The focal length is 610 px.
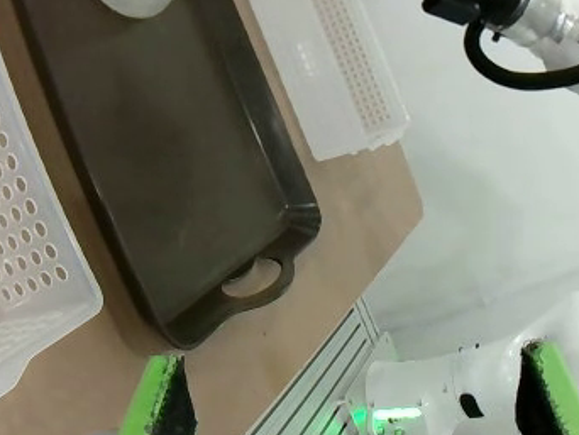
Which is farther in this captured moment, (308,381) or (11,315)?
(308,381)

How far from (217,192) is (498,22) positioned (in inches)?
13.44

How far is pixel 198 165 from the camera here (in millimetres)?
521

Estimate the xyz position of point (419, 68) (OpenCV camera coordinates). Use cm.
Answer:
(36.3, -41.9, 166.4)

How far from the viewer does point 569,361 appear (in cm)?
79.4

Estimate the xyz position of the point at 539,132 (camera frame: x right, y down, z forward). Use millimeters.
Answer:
(700, -234, 1613)

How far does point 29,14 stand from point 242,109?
10.88 inches

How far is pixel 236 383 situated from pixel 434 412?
53.9 centimetres

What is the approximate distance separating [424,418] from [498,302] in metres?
0.997

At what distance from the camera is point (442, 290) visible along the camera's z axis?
1.872 m

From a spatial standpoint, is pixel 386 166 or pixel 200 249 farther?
pixel 386 166

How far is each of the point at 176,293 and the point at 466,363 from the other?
616 mm

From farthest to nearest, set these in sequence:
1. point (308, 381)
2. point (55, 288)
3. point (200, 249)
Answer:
point (308, 381) > point (200, 249) > point (55, 288)

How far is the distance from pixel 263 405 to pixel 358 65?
0.533 m

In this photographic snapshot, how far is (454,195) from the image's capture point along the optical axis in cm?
176.6

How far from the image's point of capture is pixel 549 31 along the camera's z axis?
60.3cm

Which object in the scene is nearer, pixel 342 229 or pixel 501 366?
pixel 342 229

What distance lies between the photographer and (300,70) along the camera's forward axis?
0.704 meters

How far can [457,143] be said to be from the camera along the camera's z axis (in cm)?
170.7

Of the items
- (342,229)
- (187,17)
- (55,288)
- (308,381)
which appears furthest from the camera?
(308,381)

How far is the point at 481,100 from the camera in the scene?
1.637 meters

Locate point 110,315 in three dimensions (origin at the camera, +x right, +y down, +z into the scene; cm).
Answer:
(-11.8, 6.5, 39.0)

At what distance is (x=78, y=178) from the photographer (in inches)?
15.61
